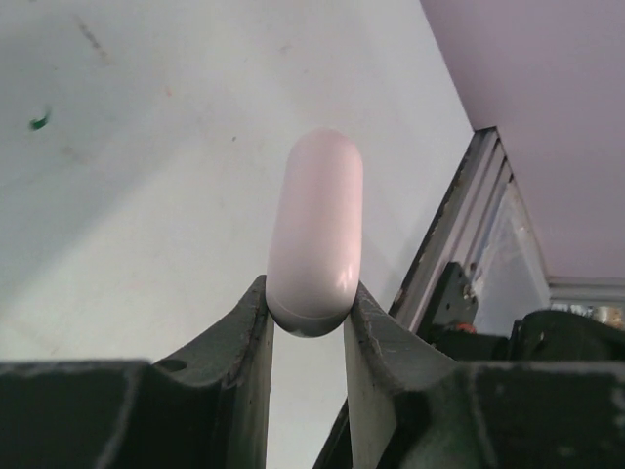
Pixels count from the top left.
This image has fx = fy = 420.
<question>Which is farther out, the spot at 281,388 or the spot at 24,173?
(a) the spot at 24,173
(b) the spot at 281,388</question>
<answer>b</answer>
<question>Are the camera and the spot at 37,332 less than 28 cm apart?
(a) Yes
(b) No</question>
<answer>a</answer>
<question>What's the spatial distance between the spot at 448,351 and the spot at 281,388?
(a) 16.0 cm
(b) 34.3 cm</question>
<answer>a</answer>
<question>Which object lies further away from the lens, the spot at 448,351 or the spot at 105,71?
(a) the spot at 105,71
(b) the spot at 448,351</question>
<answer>b</answer>
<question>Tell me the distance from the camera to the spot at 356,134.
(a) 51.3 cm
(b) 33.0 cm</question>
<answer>b</answer>
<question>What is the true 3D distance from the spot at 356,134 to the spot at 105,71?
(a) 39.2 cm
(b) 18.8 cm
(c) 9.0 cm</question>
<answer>b</answer>
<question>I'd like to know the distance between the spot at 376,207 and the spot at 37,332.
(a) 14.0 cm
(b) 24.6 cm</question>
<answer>b</answer>
